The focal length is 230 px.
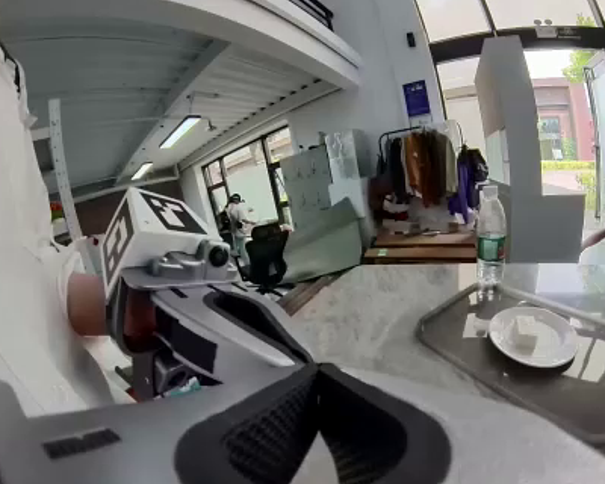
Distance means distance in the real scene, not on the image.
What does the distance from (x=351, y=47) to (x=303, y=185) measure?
213.7 cm

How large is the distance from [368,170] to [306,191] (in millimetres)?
998

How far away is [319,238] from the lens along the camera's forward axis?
328.2cm

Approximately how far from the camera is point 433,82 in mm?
2370

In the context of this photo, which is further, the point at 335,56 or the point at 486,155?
the point at 335,56

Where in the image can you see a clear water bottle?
[492, 241]

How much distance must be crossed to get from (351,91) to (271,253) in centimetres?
265.0

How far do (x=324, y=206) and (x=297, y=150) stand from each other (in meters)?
1.210

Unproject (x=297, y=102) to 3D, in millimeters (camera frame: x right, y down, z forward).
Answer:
(-113, -2360, 3524)

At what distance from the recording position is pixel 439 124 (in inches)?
92.03

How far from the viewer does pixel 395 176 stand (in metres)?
2.682

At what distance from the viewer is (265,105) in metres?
3.801

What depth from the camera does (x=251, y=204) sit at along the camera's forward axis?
512.6cm

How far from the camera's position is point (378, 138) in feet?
9.772

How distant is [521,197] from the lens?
1.206 m

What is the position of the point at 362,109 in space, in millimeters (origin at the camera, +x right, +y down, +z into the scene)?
(848, -1943, 3005)

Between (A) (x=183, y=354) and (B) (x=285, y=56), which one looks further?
(B) (x=285, y=56)

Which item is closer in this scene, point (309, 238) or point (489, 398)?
point (489, 398)
